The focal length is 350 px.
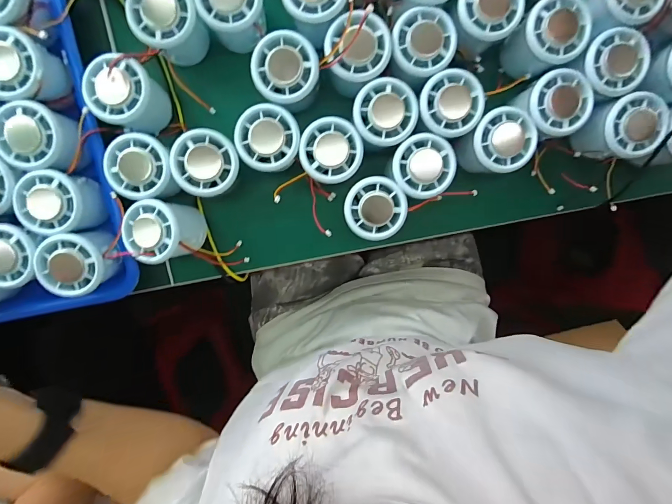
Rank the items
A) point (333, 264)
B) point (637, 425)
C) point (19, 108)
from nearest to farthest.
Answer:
point (637, 425) < point (19, 108) < point (333, 264)

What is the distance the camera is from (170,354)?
74.6cm

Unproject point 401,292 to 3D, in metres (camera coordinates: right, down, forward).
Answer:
(0.095, 0.059, 0.518)

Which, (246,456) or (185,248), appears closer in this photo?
(246,456)

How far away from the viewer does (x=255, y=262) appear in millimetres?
394

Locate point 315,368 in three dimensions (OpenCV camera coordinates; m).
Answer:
(-0.022, 0.126, 0.379)

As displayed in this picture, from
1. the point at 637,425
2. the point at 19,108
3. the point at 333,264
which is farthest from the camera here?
the point at 333,264

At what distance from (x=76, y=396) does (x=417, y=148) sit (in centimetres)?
78.4

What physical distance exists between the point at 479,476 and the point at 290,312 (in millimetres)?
377

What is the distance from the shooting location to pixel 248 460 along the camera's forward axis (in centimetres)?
29.2

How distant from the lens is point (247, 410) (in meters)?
0.371

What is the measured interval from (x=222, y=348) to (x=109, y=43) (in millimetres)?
682

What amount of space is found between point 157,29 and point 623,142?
430 mm

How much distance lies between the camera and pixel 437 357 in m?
0.316

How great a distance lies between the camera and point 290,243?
0.411m

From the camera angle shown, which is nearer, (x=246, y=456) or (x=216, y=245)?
(x=246, y=456)

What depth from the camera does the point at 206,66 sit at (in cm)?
35.4

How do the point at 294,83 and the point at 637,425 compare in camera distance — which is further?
the point at 294,83

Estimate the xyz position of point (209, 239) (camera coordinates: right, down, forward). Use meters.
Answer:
(-0.134, -0.013, 0.369)

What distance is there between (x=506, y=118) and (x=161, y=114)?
1.096ft

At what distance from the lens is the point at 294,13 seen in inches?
11.71

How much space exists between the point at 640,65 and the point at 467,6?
6.52 inches

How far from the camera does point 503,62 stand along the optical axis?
0.361 metres
